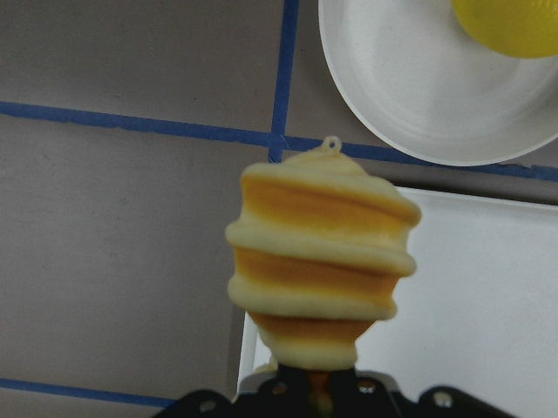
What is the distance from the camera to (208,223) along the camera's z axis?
309mm

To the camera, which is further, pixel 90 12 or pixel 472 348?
pixel 472 348

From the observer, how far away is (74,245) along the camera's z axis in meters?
0.318

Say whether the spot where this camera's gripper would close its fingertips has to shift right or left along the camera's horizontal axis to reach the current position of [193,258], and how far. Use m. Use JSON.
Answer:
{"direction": "left", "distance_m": 0.080}

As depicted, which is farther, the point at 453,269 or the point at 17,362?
the point at 17,362

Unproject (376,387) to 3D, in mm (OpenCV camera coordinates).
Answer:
(28, 52, 118)

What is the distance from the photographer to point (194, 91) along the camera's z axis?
0.284 meters

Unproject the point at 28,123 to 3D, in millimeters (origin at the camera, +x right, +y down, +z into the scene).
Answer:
(-183, -64, 293)

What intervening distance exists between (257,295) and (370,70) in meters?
0.198

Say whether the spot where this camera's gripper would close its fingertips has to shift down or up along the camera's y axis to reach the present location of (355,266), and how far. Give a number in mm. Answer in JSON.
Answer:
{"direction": "up", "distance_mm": 40}

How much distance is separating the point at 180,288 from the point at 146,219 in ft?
0.203

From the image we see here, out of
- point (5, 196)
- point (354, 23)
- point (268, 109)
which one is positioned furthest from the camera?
point (5, 196)

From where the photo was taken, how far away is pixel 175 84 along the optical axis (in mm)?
283

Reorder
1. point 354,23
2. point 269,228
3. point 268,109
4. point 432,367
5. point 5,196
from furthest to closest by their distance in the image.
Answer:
point 432,367
point 5,196
point 268,109
point 354,23
point 269,228

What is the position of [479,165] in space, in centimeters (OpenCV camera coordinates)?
(14.4, -3.2, 29.3)

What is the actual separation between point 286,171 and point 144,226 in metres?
0.211

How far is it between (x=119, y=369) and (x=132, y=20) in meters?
0.278

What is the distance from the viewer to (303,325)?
129 millimetres

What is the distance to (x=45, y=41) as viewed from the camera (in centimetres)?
27.8

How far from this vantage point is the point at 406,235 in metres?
0.144

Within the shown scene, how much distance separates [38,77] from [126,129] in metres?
0.070

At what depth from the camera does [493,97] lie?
0.901 ft

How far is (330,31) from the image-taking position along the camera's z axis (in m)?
0.251

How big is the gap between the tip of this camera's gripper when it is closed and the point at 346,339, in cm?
3.4

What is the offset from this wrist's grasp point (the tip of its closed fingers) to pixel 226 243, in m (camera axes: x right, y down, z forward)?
(-0.054, -0.032, 0.153)

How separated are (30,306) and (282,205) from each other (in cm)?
30.1

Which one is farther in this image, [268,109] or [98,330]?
[98,330]
